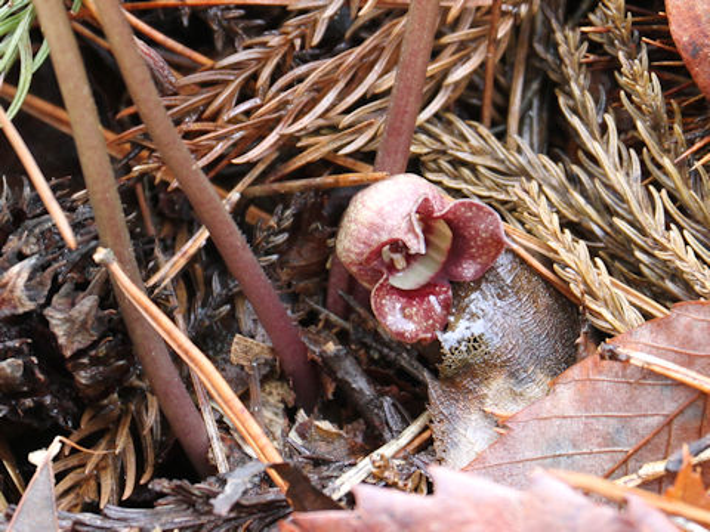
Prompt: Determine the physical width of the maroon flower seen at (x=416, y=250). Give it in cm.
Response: 1.6 centimetres

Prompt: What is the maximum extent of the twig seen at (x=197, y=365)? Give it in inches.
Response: 1.2 inches

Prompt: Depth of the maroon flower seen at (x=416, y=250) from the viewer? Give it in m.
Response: 0.122 metres

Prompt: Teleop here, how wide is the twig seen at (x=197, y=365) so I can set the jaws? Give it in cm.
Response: 0.2 centimetres

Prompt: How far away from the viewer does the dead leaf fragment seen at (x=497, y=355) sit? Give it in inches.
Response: 5.0 inches

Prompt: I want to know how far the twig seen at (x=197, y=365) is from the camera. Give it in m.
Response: 0.116 metres

